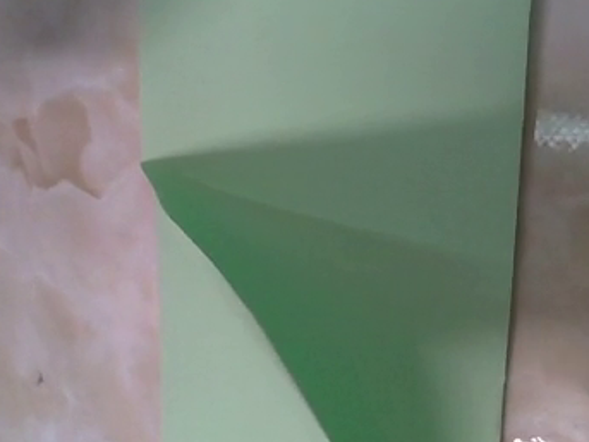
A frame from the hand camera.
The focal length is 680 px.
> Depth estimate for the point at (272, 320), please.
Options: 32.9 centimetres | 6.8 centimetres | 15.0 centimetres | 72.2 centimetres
15.0 centimetres
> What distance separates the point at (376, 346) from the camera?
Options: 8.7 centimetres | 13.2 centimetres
13.2 centimetres
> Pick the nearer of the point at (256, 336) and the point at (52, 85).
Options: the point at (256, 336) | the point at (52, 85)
the point at (256, 336)
